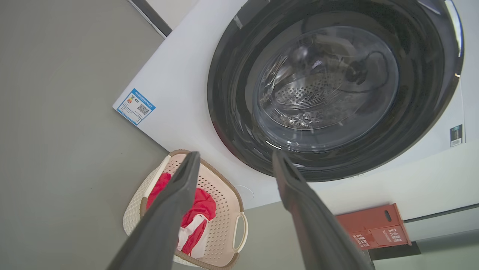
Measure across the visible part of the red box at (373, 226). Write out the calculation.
Physical span ≈ 31.2 cm
Edges: (369, 208), (378, 248)
Apparent span = √((378 - 369)² + (248 - 208)²) = 41 px
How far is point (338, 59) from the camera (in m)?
0.376
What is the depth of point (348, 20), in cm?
30.0
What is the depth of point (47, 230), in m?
0.314
